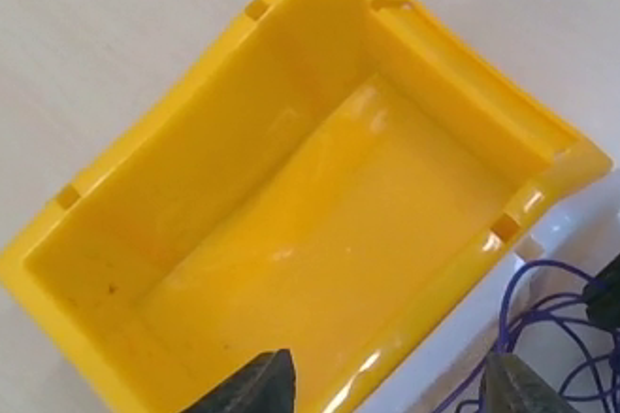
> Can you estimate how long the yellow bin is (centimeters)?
17.2
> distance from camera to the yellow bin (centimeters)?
30.8
